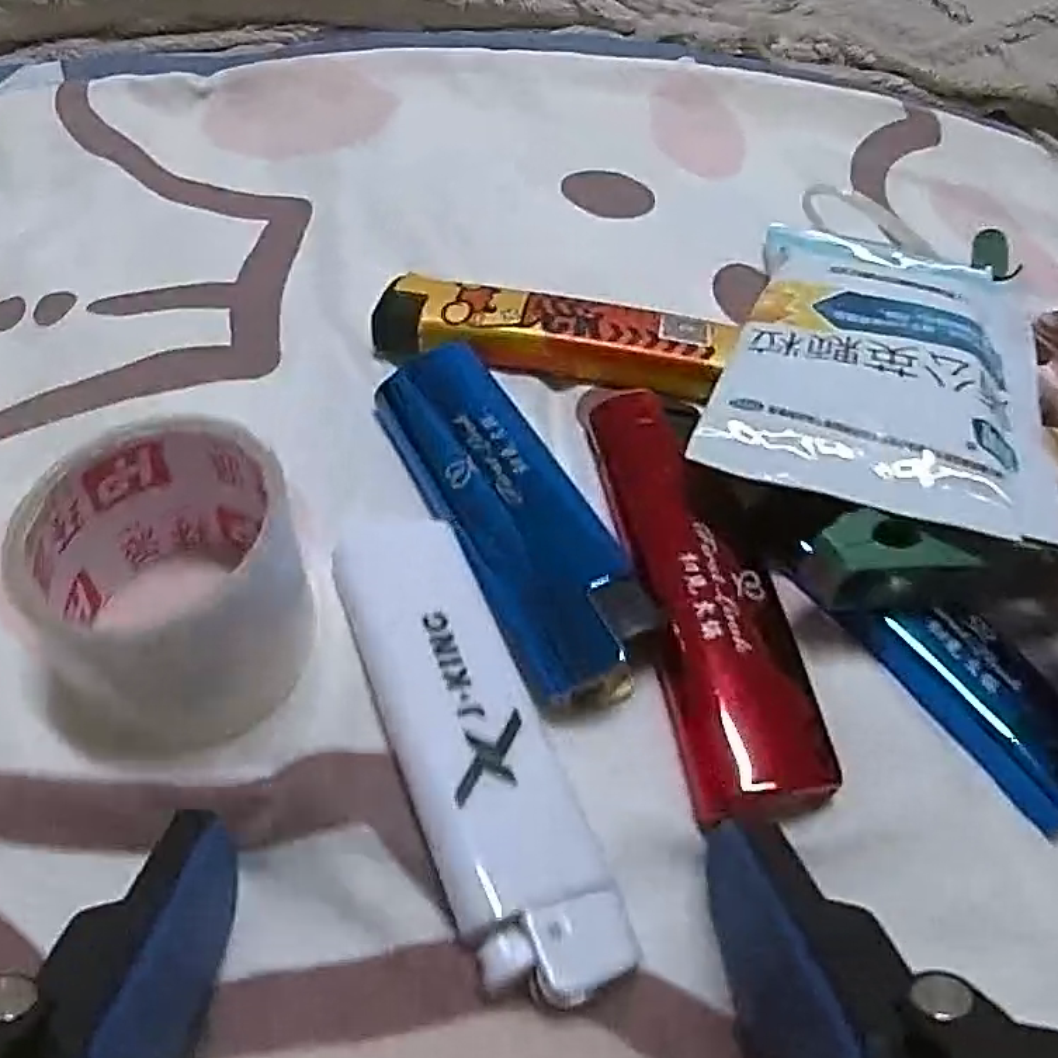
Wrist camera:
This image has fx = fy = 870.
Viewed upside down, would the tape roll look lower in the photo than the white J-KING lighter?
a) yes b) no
a

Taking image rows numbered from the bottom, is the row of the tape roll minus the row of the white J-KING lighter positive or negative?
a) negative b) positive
b

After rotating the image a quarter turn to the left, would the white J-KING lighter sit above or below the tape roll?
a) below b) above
b

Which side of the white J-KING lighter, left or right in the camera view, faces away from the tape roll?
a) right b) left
a

